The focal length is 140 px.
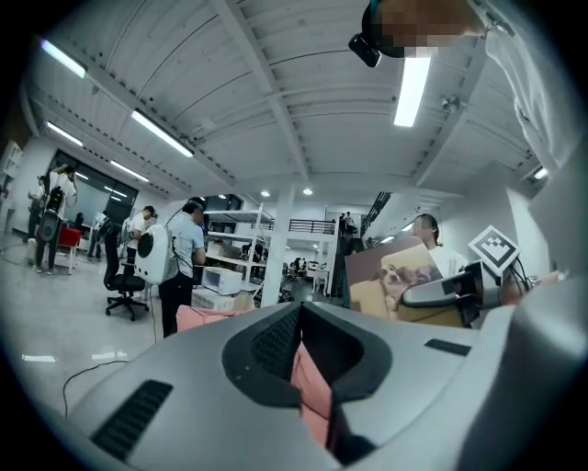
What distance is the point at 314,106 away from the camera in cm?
124.6

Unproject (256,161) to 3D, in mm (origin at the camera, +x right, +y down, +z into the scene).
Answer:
(-733, -1392, 2398)

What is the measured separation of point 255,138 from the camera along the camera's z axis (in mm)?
1844

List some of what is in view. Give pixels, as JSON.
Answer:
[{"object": "pink seat", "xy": [309, 390]}]

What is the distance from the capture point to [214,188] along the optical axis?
338.1cm

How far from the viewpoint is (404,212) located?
3133 millimetres

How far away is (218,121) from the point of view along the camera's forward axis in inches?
59.32

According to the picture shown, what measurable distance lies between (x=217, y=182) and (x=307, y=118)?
293.3 centimetres

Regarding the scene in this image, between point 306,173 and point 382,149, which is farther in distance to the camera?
point 306,173

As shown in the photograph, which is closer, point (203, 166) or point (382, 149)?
point (382, 149)

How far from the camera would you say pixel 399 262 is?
21.4cm

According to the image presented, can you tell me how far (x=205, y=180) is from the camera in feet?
10.592

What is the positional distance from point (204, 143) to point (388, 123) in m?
2.806

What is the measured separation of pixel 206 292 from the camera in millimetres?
1260

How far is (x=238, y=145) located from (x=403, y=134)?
248.1 cm

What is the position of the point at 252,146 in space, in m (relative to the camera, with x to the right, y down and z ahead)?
(-0.718, -1.463, 2.021)

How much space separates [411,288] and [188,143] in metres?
3.170
